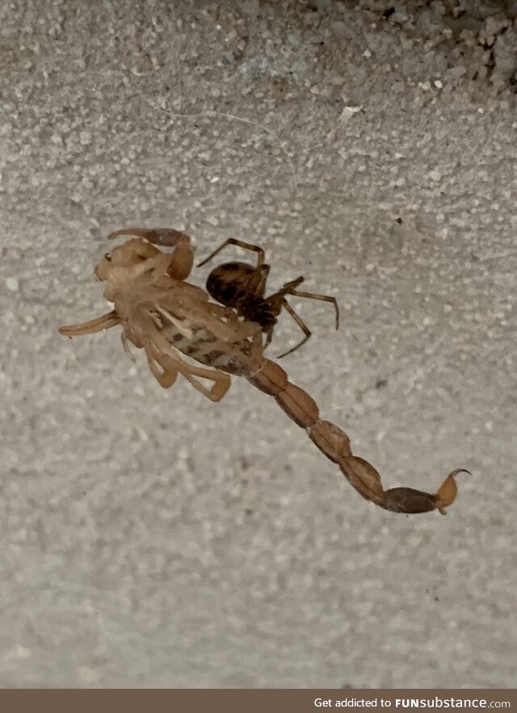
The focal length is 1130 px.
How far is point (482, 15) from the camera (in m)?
0.12
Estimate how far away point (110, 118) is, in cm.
13.0
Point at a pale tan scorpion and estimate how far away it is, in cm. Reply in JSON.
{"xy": [224, 350], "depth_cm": 11.9}
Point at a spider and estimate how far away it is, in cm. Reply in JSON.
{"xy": [254, 289], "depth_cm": 12.1}
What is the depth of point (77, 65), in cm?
12.8
